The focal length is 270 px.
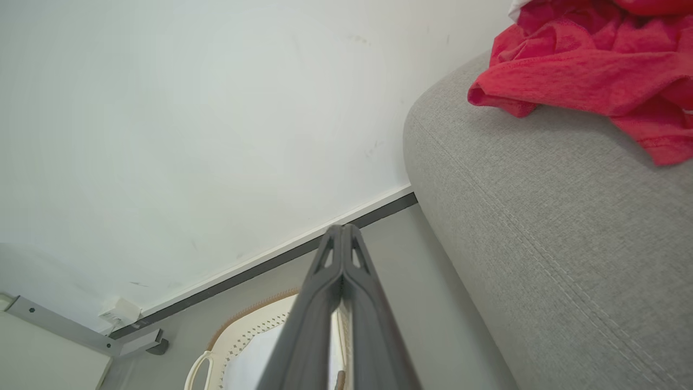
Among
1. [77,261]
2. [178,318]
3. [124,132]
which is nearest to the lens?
[124,132]

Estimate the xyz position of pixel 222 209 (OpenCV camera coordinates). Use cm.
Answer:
(-32.0, -1.6, 68.9)

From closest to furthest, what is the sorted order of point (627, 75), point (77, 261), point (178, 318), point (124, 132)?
point (627, 75), point (124, 132), point (77, 261), point (178, 318)

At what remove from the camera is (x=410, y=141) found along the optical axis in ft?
1.368

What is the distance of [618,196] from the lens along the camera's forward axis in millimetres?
160

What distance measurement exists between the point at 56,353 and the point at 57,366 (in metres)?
0.034

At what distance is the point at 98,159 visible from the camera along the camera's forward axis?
1.874 feet

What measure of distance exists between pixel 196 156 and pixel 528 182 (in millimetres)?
629

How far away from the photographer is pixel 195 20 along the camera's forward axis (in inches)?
17.45

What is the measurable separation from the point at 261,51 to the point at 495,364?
0.677 meters

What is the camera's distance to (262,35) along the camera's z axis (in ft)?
1.538

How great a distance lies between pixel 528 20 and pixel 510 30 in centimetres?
5.3

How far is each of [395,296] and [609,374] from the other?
44.7cm

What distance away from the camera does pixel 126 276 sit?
0.801m

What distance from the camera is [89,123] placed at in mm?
523

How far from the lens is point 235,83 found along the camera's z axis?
51.2 cm

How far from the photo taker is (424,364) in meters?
0.458

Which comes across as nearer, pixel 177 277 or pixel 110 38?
pixel 110 38

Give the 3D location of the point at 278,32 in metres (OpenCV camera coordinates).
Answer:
(-0.121, -0.332, 0.468)

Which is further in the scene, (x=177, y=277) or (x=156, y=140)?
(x=177, y=277)

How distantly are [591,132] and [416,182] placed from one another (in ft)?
0.797

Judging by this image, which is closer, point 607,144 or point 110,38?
point 607,144

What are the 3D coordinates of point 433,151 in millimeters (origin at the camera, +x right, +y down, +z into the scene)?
(115, -83, 338)
